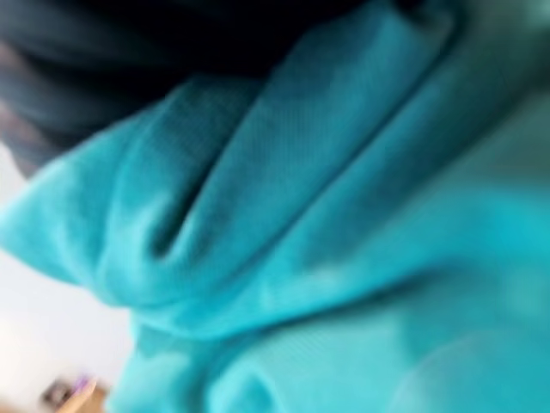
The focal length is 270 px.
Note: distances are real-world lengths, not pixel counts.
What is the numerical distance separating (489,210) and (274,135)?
48 mm

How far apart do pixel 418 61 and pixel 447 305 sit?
0.054 meters

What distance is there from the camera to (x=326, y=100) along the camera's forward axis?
0.057 metres

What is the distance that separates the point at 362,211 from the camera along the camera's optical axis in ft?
0.202

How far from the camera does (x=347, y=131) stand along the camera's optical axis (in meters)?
0.058

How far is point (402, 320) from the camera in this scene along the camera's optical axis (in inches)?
2.46

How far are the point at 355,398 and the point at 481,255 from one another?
1.69 inches

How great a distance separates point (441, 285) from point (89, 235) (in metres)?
0.082

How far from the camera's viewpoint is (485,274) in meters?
0.062

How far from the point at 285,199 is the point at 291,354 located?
39mm

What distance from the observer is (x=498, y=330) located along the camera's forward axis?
6.0cm

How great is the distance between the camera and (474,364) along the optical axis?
59 millimetres

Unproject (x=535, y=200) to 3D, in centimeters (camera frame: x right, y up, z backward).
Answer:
(5.5, 0.4, -5.4)

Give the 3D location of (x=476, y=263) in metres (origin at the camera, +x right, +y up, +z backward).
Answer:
(0.048, -0.010, -0.061)

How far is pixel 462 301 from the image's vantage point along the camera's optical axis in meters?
0.062

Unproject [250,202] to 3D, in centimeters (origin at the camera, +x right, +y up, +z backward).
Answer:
(-0.3, 0.4, -6.0)

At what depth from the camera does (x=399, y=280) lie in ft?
0.207
